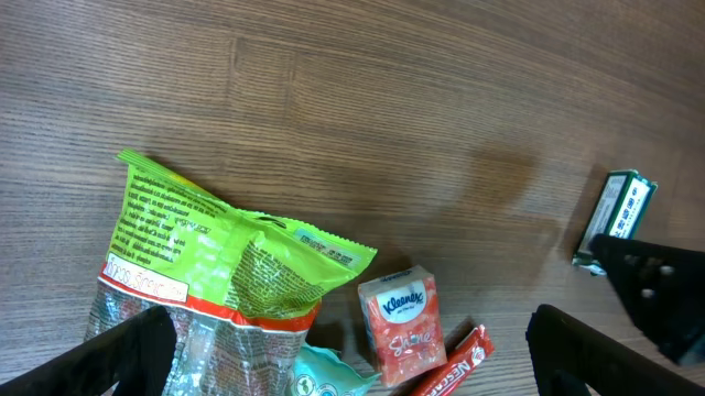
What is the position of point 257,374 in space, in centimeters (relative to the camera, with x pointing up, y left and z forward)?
(-9.4, 5.2, 19.1)

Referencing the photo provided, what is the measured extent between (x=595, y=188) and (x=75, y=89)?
1.379ft

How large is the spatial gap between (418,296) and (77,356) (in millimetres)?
208

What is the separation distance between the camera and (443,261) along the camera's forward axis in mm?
289

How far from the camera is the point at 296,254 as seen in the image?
0.200m

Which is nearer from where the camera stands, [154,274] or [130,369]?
[130,369]

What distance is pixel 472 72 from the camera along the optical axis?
279mm

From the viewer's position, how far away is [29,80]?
18.0 cm

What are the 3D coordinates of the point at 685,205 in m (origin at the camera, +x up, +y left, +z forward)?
(-0.007, -0.385, 0.410)

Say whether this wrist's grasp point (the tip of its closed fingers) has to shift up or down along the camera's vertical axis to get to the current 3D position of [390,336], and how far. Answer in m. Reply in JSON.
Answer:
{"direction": "down", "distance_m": 0.060}

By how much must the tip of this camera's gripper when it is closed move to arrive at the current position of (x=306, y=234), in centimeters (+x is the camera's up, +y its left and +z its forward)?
(1.4, 2.5, 10.4)

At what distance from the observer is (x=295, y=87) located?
23.0 centimetres

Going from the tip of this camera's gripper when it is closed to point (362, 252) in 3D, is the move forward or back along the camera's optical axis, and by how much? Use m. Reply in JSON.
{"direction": "forward", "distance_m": 0.105}

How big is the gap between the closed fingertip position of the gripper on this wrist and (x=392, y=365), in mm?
177

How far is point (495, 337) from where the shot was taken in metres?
0.320

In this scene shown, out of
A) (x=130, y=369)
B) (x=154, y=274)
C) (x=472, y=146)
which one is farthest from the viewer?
(x=472, y=146)

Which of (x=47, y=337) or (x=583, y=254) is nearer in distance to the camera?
(x=47, y=337)

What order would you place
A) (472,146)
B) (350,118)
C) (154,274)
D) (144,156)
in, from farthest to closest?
(472,146)
(350,118)
(144,156)
(154,274)

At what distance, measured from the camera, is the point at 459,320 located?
30.2 centimetres

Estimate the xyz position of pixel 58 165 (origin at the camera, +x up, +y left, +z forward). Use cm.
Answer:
(1.8, 15.7, 18.8)

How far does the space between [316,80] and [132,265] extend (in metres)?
0.153

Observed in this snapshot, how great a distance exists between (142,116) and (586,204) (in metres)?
0.380

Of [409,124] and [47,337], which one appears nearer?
[47,337]

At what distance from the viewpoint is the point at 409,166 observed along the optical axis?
0.878 feet

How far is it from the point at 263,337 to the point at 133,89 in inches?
6.09

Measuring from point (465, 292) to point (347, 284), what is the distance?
0.109m

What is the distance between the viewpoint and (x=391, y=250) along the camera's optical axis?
27.0 centimetres
